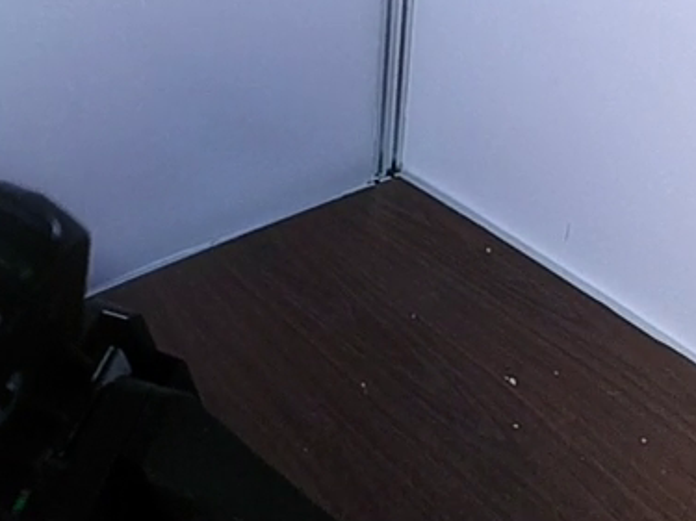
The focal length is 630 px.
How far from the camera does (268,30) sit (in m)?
0.709

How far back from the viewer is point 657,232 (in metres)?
0.618

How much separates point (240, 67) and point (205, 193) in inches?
6.34

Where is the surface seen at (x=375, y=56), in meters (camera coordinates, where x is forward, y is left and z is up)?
(0.834, -0.037, 0.280)

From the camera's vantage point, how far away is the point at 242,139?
0.763m

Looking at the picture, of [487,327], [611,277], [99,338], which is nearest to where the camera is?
[99,338]

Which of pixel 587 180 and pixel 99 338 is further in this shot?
pixel 587 180

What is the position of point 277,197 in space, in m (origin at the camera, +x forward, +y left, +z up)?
(0.840, 0.095, 0.084)

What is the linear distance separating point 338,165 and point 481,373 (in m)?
0.413

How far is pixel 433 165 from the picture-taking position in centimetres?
87.4

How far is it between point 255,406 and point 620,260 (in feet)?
1.418

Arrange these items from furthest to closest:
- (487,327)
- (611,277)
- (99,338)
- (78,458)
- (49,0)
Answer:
(611,277) → (487,327) → (49,0) → (99,338) → (78,458)

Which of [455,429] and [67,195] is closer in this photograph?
[455,429]

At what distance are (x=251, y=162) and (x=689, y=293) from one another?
0.544 meters

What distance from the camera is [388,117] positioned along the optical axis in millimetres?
892

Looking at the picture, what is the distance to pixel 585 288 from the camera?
0.692 metres

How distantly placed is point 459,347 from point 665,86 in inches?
13.21

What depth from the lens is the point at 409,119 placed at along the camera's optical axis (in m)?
0.880

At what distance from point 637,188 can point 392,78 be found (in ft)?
1.256

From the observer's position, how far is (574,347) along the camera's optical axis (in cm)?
61.3

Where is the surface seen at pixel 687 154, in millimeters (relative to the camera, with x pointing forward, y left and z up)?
(561, -338, 107)

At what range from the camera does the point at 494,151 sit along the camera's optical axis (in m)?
0.771

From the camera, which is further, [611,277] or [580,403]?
[611,277]
